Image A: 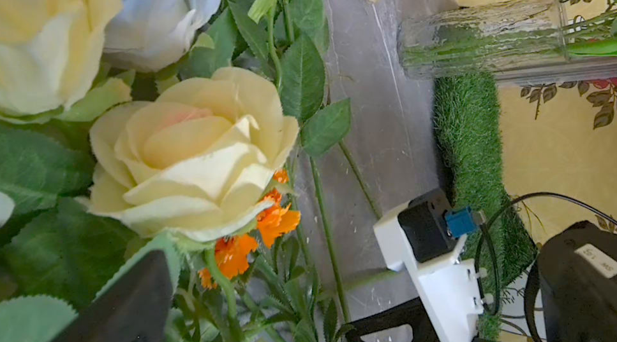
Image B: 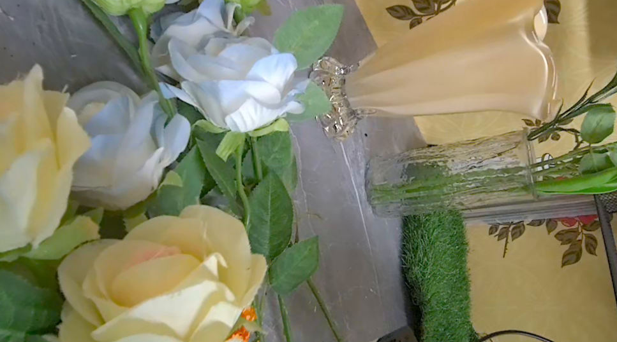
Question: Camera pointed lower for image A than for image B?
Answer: Yes

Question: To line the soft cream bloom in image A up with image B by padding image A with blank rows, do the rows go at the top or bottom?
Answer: Top

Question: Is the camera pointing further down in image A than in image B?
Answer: Yes

